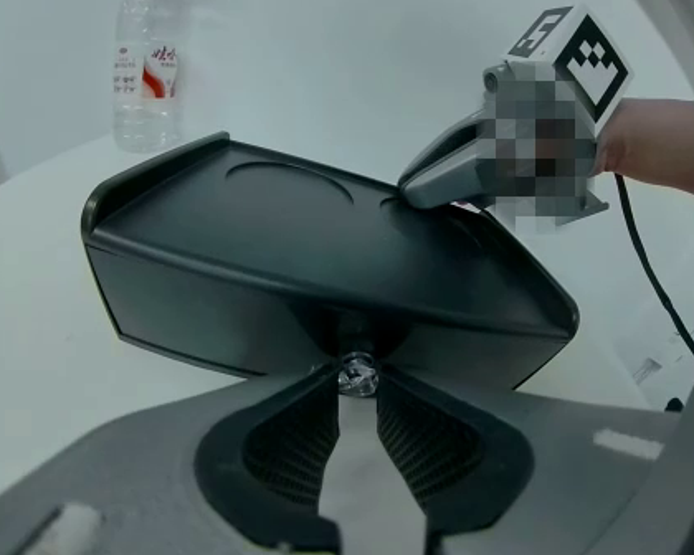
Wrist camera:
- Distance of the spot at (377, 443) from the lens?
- It's about 12.4cm away.
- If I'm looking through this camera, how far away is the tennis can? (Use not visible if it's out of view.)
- not visible
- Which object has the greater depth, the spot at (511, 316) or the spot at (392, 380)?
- That's the spot at (511, 316).
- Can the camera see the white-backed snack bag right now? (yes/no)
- no
